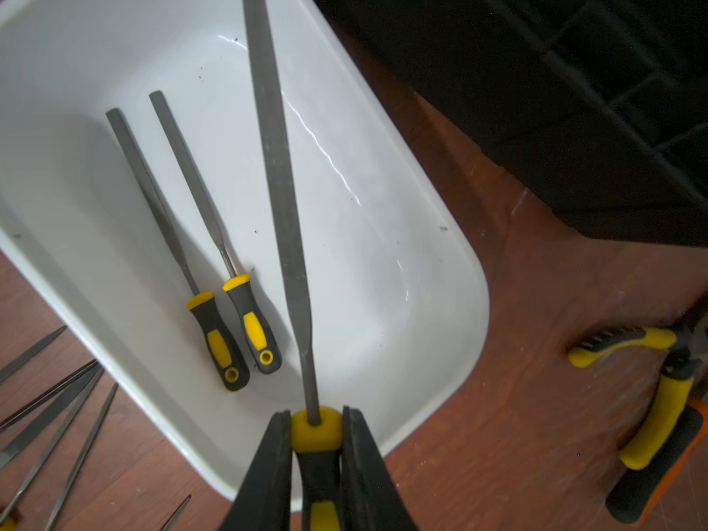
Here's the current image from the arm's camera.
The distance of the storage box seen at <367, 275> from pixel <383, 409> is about 78 mm.
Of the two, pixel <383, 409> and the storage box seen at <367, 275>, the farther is the storage box seen at <367, 275>.
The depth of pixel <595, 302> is 256 mm.
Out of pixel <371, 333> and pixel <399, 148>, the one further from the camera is pixel <371, 333>.
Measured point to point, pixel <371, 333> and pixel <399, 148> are 117 mm apart.
